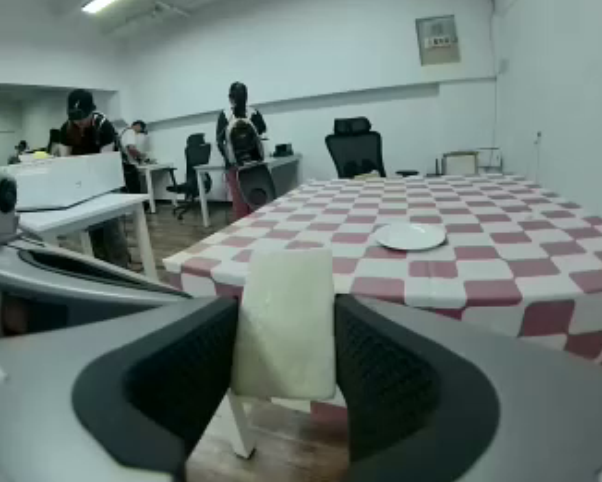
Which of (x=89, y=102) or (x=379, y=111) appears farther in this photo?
(x=379, y=111)

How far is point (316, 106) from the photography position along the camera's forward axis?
3.140 m

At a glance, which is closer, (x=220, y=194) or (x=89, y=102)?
(x=89, y=102)

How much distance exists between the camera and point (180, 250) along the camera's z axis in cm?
270.7

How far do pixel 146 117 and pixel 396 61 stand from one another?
3935 millimetres

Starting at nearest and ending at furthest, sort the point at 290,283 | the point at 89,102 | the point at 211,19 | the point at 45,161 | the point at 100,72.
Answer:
1. the point at 290,283
2. the point at 45,161
3. the point at 89,102
4. the point at 211,19
5. the point at 100,72

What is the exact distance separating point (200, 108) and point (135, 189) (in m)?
1.681

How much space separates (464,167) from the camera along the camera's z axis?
259.8 centimetres

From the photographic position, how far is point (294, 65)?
2.943 meters

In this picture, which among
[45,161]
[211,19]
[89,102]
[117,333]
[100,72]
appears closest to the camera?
[117,333]

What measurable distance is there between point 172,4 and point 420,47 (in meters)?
3.297

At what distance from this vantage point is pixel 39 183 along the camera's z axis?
105.1cm

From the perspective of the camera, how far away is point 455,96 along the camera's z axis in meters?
2.564

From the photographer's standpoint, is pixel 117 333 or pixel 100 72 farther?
pixel 100 72

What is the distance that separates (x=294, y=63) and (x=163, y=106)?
7.524ft

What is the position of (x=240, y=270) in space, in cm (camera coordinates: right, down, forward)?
(-11.4, 5.9, 54.4)

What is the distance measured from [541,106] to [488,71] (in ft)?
3.261

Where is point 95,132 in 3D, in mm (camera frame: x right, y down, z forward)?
(-1474, -697, 1600)

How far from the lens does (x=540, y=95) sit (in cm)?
164.9

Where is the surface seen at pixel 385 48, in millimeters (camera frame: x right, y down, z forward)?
(979, -2084, 2565)

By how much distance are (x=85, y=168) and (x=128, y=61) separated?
3.979m

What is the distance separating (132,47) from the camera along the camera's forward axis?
3.529m

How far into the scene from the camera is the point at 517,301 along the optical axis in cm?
36.5
